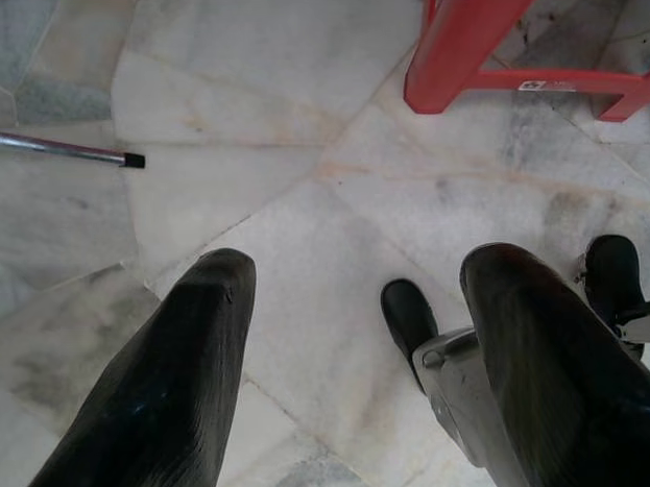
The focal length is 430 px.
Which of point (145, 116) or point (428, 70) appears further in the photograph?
point (145, 116)

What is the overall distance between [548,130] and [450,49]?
267 mm

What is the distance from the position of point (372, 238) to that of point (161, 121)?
1.276 feet

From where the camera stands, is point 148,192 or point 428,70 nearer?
point 428,70

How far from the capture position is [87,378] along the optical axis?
714 mm

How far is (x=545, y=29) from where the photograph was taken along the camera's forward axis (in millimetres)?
637

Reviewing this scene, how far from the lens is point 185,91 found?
684 millimetres

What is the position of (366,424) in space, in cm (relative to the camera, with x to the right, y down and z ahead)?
(6.7, 28.8, 67.0)

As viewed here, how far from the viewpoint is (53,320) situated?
71.4cm

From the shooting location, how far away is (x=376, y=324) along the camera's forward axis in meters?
0.667

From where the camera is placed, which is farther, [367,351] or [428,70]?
[367,351]

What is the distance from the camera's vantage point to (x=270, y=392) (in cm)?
68.2

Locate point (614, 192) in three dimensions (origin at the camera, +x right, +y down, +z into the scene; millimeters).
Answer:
(444, -79, 641)

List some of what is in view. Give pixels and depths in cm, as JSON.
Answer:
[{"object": "marble floor", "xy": [308, 201], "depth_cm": 67.2}]

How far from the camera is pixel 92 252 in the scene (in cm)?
70.3

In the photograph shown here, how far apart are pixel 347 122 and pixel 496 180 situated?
24.7cm

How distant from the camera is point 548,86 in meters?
0.534

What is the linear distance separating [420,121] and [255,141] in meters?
0.262
